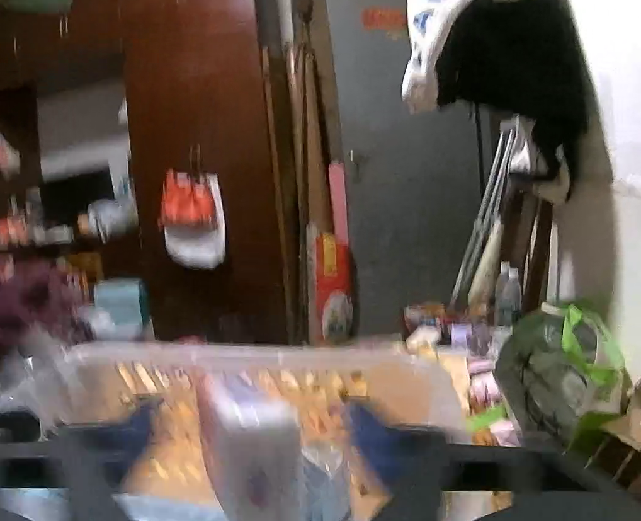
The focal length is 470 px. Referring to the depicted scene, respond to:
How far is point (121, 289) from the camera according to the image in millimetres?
2398

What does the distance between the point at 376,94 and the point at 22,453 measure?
2.628m

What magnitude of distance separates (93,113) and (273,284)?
5.875ft

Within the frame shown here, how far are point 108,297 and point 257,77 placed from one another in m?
1.423

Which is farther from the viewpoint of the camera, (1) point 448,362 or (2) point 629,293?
(1) point 448,362

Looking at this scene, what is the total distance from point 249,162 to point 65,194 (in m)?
1.403

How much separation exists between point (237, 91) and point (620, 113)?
6.045ft

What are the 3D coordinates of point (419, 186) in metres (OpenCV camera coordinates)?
(0.557, -0.411, 2.568)

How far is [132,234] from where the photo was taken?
2.511m

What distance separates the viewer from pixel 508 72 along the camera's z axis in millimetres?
1007

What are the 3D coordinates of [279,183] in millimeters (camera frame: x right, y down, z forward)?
(-204, -395, 2391)

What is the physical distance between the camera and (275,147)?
7.591 feet

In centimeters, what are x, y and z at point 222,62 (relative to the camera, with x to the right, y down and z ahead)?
(-47.3, -102.2, 222.5)

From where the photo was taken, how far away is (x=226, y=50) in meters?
2.210

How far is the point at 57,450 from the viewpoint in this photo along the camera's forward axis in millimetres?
73

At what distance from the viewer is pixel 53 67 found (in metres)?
2.331

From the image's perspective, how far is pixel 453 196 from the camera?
8.395 feet

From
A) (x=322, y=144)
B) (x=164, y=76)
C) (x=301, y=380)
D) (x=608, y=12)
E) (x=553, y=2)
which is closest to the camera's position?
(x=301, y=380)

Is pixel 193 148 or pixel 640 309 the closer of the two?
pixel 640 309

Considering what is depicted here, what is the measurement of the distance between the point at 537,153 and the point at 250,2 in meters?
1.727

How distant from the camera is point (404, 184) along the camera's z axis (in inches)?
101.35

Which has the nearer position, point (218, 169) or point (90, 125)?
point (218, 169)

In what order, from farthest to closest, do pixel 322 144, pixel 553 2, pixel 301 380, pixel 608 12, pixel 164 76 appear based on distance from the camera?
pixel 322 144 > pixel 164 76 > pixel 553 2 > pixel 608 12 > pixel 301 380
